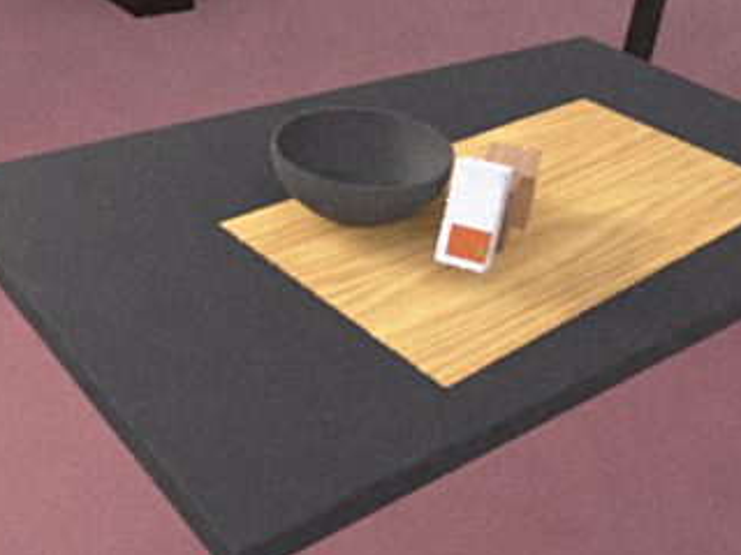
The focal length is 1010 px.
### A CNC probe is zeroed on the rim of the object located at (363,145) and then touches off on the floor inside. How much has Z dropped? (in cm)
5

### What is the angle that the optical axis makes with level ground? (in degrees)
33

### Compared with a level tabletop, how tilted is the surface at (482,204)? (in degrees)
69

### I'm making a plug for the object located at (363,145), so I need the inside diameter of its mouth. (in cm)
16

